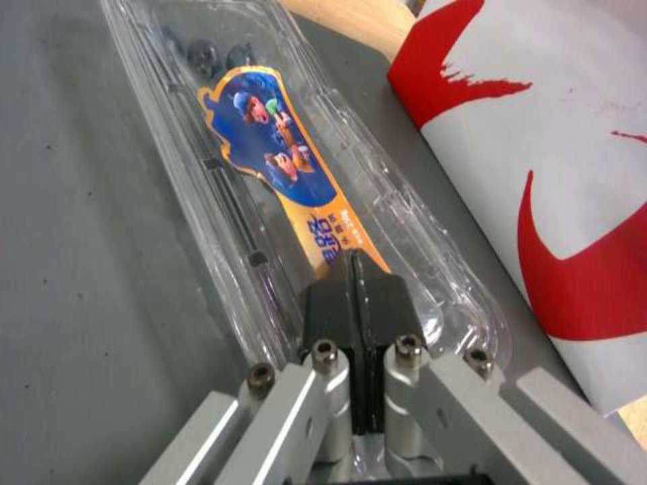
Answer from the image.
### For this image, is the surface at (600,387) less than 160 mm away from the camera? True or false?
false

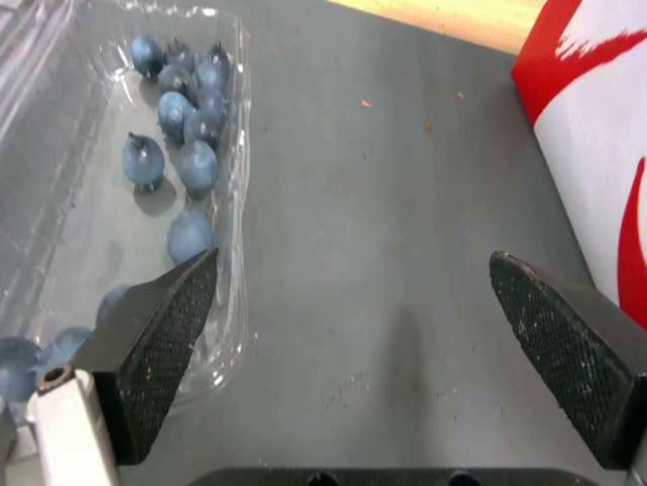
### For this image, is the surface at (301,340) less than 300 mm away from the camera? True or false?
true

